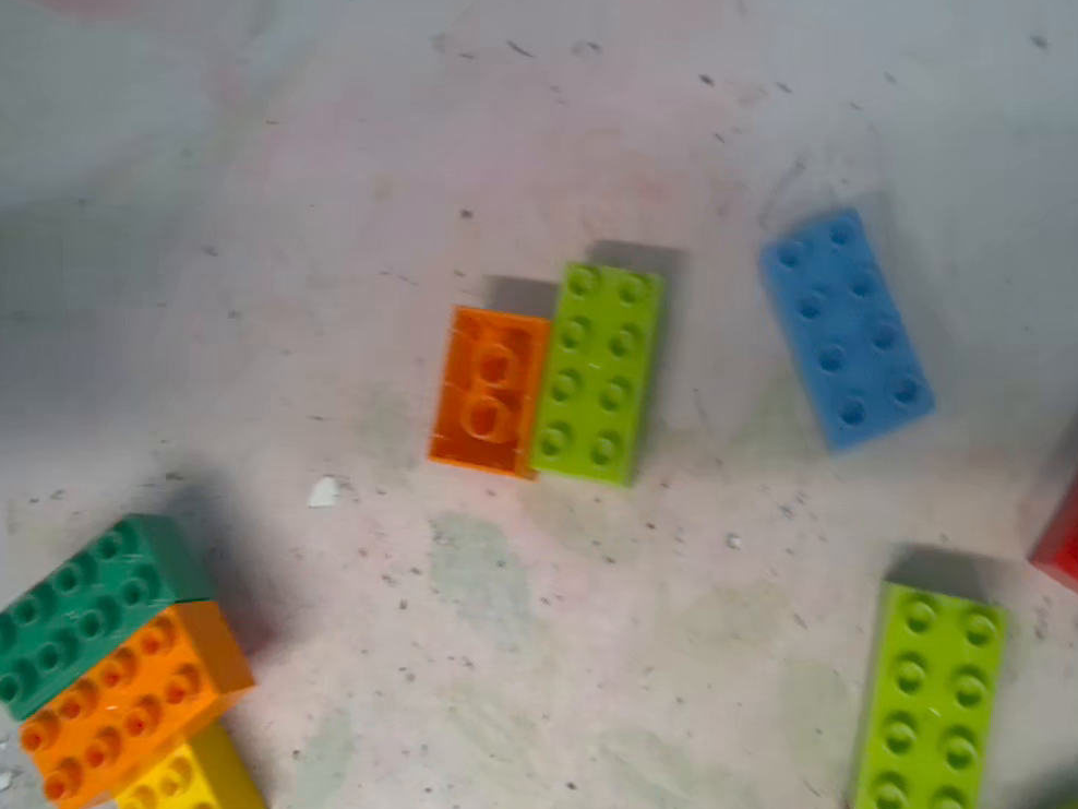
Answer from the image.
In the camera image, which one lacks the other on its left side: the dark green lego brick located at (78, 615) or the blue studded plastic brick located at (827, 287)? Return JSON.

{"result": "the dark green lego brick"}

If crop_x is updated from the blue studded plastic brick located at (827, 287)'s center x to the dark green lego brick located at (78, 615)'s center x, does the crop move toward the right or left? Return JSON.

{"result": "left"}

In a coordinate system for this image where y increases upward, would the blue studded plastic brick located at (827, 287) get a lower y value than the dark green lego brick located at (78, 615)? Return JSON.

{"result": "no"}

